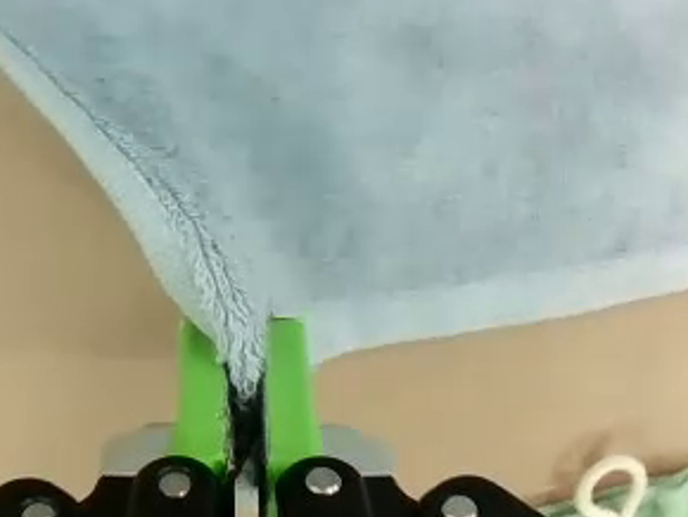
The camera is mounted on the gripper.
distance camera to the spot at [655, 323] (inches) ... 12.4
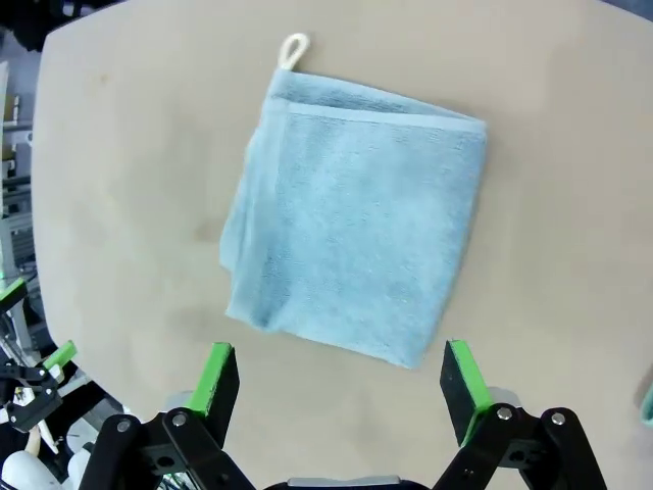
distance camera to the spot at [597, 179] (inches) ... 7.8
